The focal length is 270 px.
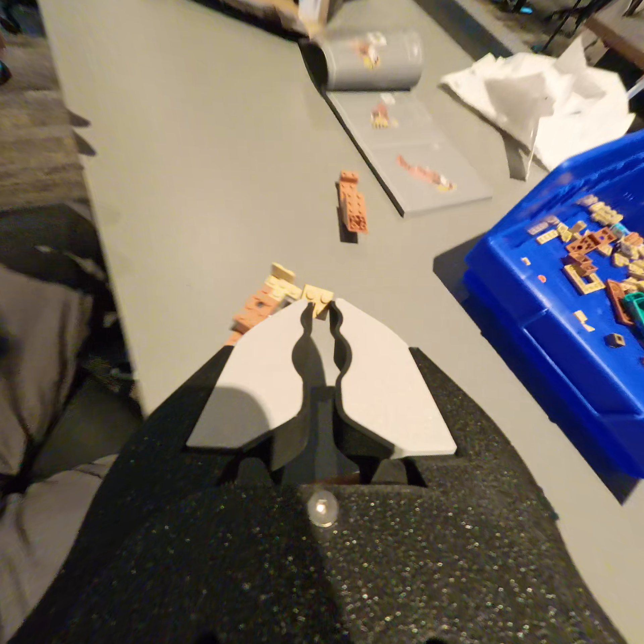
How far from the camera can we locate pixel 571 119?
33.9 cm

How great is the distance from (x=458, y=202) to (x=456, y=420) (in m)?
0.277

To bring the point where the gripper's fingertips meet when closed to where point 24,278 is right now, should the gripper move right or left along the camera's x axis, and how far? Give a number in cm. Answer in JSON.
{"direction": "left", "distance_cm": 29.0}

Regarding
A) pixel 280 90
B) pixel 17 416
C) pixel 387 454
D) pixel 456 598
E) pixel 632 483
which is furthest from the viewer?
pixel 280 90

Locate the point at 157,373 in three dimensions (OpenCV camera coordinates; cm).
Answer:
(-9.7, 3.0, 16.0)

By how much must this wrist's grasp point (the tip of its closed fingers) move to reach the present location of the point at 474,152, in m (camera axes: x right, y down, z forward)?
(0.188, -0.199, 0.188)

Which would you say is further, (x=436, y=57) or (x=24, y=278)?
(x=436, y=57)

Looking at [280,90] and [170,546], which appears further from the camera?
[280,90]

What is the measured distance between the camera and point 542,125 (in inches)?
13.53

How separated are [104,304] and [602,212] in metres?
0.590

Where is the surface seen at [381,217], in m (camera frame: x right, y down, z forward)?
(0.055, -0.097, 0.252)

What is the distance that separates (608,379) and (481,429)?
0.537ft

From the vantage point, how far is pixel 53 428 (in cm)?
28.2

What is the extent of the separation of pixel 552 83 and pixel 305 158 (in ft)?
1.135

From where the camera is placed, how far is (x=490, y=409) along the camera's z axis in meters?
0.195

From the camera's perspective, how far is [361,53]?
11.76 inches

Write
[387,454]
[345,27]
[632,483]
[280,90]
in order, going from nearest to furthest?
[387,454] → [632,483] → [280,90] → [345,27]

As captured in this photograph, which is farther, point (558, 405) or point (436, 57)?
point (436, 57)

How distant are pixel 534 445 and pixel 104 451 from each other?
1.312 feet

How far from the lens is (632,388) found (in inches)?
6.37

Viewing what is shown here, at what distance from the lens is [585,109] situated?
0.336m

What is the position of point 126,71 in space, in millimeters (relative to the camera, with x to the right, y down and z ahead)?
(-189, -242, 261)

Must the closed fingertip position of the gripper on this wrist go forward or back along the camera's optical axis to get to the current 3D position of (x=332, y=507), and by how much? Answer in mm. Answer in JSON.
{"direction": "back", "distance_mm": 93}

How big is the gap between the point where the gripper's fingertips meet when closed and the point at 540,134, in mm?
412

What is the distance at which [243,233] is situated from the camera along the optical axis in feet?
0.700

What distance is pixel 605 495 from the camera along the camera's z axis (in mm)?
186

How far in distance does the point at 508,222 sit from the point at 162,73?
13.76 inches
